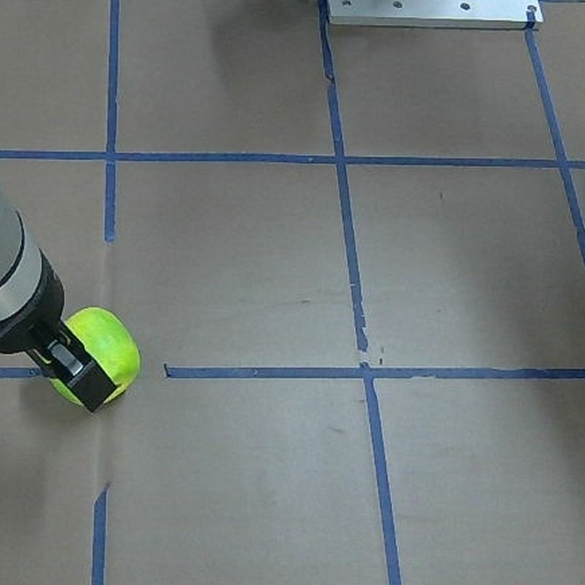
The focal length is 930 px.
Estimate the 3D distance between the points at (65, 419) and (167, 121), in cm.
34.1
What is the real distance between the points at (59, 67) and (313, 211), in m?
0.322
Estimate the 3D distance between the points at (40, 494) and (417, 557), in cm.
32.3
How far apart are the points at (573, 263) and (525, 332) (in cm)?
9.8
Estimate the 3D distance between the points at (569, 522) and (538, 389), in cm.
12.2
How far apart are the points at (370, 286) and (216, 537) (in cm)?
28.4
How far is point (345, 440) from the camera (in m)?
0.830
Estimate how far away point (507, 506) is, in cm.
80.8
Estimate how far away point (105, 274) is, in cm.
90.3
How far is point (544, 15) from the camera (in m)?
1.093
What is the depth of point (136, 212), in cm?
94.1
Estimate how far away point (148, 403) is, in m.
0.838
